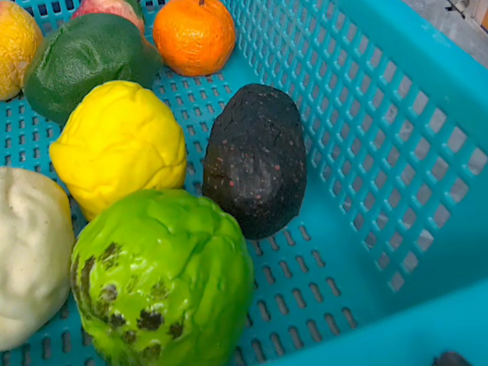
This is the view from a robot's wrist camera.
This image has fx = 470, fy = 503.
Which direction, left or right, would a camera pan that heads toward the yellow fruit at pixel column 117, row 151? Left.
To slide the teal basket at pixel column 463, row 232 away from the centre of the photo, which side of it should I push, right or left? Left.
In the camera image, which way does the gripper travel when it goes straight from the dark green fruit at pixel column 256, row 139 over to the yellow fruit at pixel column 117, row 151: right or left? Left.
